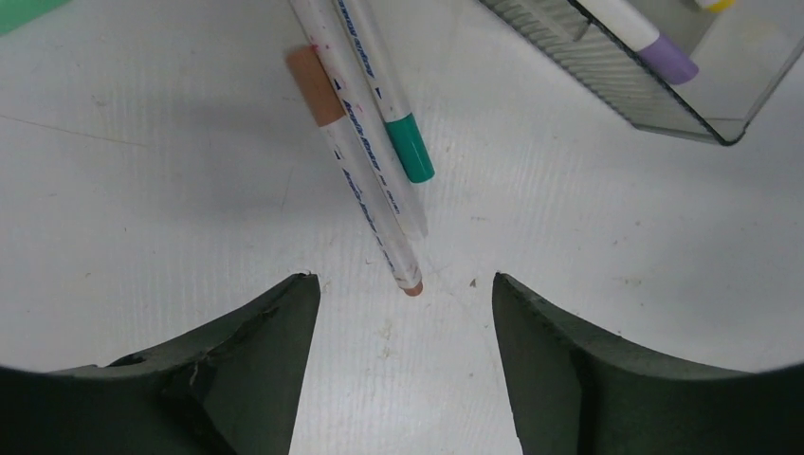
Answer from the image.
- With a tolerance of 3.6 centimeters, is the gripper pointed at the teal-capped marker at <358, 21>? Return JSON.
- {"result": false}
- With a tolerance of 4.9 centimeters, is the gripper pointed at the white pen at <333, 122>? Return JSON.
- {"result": true}
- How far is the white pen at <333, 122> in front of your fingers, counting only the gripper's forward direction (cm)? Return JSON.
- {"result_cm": 7}
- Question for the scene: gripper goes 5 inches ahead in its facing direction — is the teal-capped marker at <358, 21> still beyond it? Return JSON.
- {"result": false}
